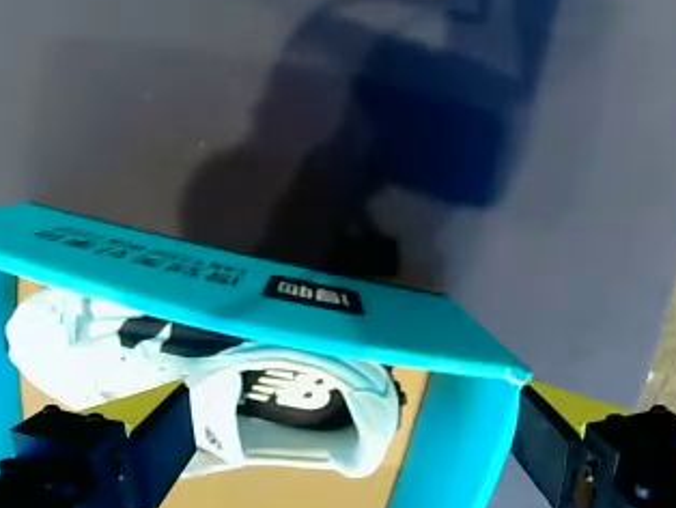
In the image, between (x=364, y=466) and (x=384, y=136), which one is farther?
(x=384, y=136)

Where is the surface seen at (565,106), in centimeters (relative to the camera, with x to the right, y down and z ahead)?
(18.4, -11.7, 32.3)

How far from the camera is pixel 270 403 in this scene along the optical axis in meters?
0.29

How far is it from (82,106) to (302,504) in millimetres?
382

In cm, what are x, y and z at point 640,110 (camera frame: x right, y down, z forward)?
(26.9, -12.3, 32.5)

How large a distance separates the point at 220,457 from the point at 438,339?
0.14 meters

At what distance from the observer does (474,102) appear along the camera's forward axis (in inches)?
12.61

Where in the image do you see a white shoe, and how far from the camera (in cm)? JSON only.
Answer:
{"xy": [212, 379], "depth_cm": 23.5}

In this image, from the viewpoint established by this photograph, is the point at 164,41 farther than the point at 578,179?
No

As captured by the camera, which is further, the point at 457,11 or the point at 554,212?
the point at 554,212

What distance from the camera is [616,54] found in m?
0.32

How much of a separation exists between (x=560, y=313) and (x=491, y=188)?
0.12 metres

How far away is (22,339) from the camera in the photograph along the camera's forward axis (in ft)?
0.87

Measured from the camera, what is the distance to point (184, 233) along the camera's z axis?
0.33 meters

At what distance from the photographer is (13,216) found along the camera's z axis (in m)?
0.27

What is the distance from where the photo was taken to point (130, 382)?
9.84 inches

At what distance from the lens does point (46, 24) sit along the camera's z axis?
0.29 meters

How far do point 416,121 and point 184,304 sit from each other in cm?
21.4
